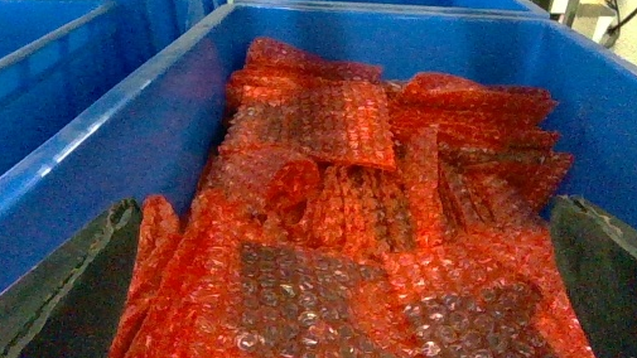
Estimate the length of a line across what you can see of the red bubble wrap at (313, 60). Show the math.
Physical size ≈ 14.0 cm
Endpoints: (248, 51), (381, 70)
Size in pixels = sqrt((381 - 248)^2 + (70 - 51)^2) = 134 px
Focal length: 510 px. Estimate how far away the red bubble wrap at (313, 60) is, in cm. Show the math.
Depth = focal length * physical size / size in pixels = 510 * 14.0 / 134 = 53.3 cm
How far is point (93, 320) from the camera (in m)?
0.084
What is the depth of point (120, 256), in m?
0.092
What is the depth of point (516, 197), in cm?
41.6
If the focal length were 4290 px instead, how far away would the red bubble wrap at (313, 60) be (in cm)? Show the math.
Depth = focal length * physical size / size in pixels = 4290 * 14.0 / 134 = 448.2 cm
